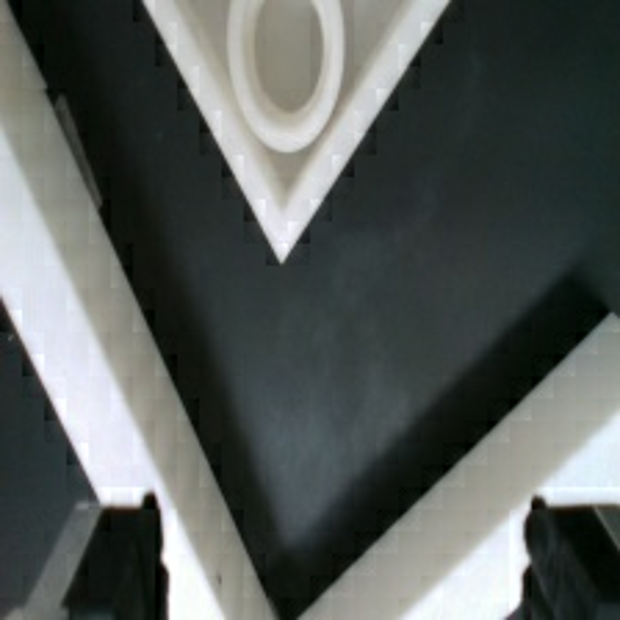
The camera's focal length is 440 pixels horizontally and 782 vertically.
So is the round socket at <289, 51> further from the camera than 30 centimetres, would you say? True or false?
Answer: false
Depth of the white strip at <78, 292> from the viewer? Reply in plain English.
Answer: Maybe 13.8 centimetres.
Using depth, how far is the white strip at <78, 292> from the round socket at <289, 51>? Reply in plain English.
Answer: Somewhere around 8.1 centimetres.
